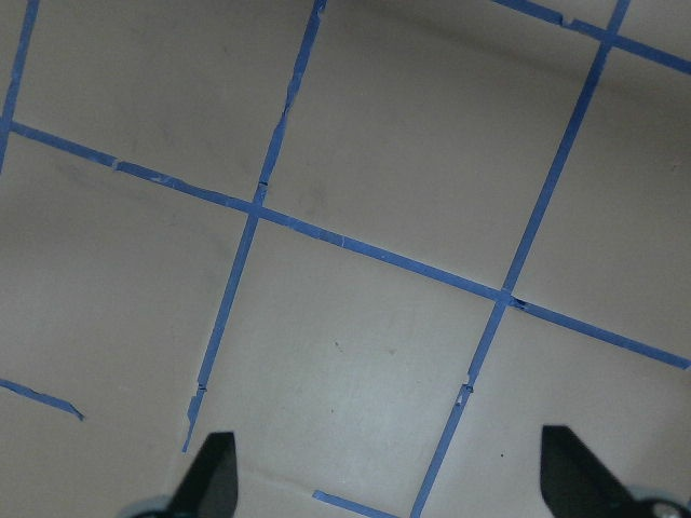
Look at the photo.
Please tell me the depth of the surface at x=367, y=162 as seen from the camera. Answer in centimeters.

44.1 centimeters

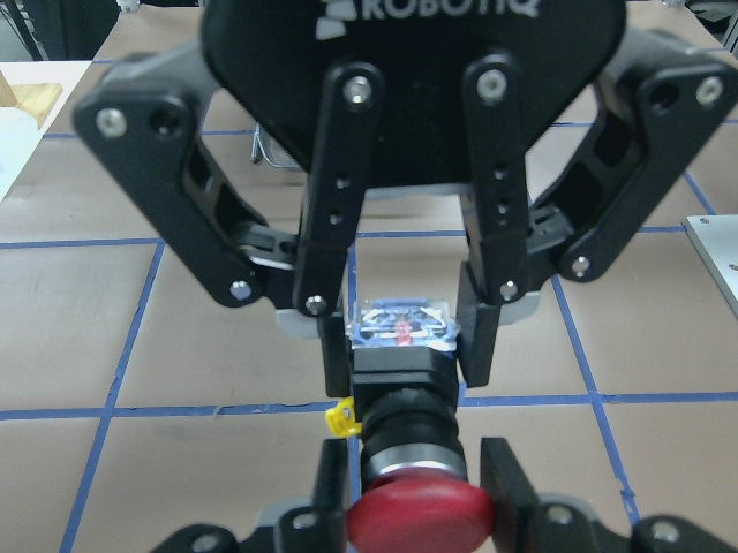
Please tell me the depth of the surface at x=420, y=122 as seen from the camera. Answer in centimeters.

11.6 centimeters

